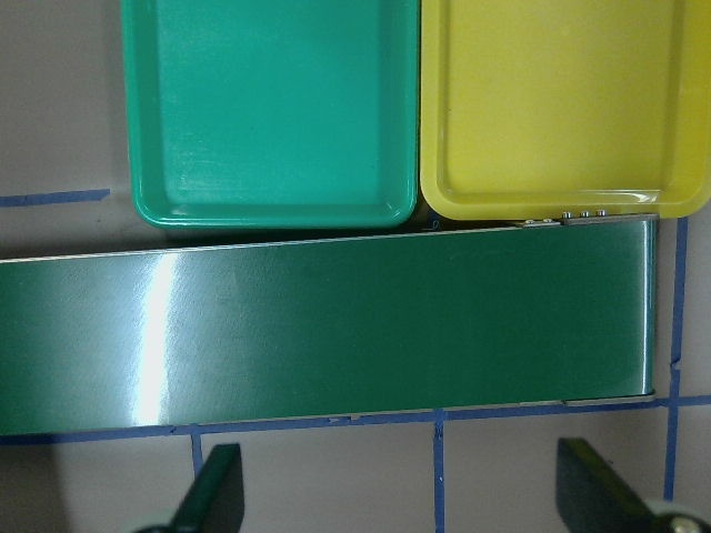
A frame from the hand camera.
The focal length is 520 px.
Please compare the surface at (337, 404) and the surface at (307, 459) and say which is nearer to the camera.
The surface at (337, 404)
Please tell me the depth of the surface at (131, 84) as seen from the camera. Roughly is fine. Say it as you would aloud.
Forty-four centimetres
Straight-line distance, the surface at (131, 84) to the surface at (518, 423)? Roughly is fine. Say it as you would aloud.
Forty-eight centimetres
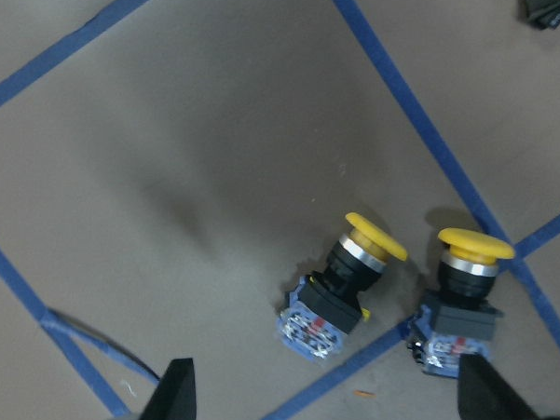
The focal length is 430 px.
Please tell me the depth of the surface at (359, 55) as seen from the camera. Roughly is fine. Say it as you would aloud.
Twenty-four centimetres
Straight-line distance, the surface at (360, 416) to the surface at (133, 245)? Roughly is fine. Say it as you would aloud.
Seventeen centimetres
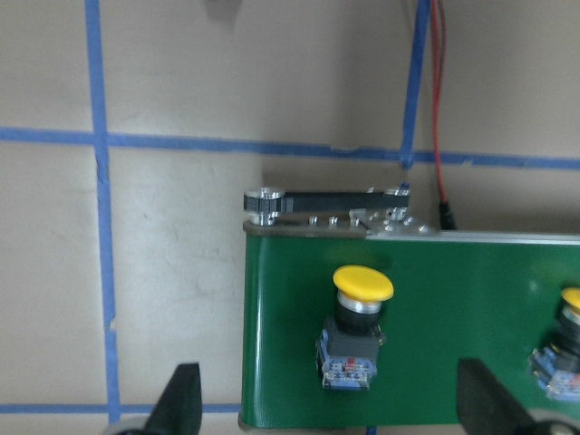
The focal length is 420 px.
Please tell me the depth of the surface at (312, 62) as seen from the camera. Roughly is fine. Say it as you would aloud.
Thirty-two centimetres
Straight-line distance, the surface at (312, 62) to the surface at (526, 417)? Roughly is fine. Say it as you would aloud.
Twenty-seven centimetres
